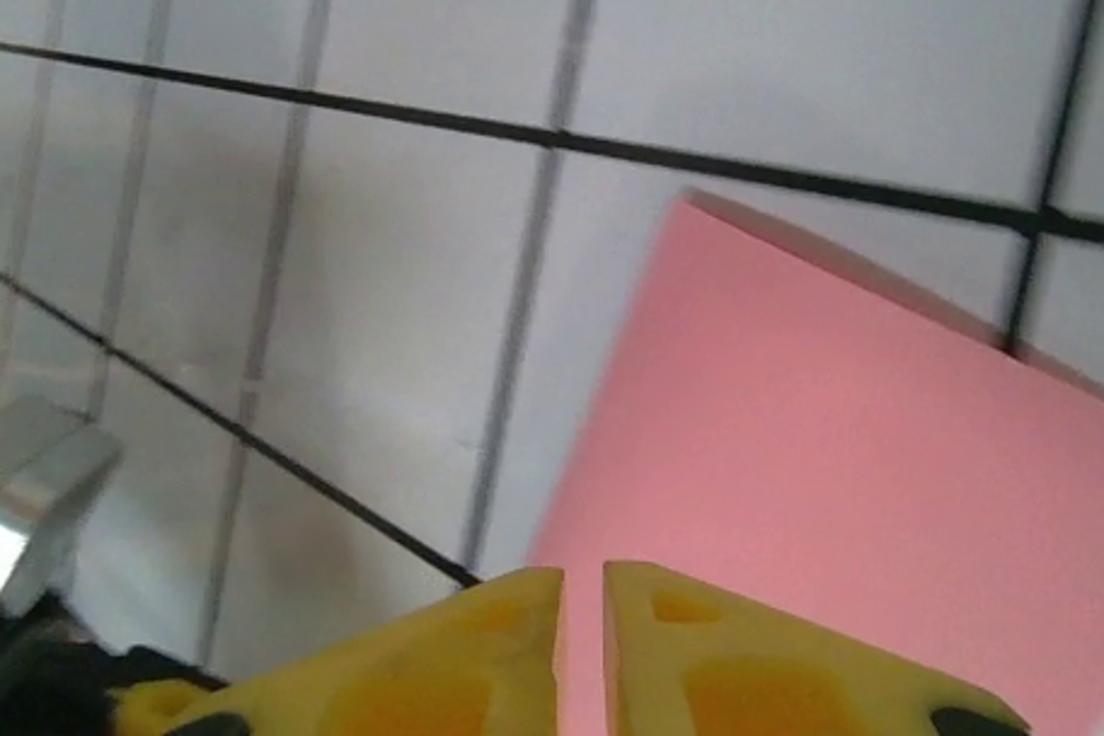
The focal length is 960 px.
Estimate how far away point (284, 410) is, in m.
0.27
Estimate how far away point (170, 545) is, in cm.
30.6
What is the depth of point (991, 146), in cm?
14.7
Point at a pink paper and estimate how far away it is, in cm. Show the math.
Position in the image: (800, 444)
Edge pixels: (563, 485), (1096, 728)
Size in the image = sqrt((1096 - 563)^2 + (728 - 485)^2) = 586 px
Actual size ≈ 10.0 cm
Distance from the camera = focal length * actual size / size in the image = 960 * 10.0 / 586 = 16.4 cm
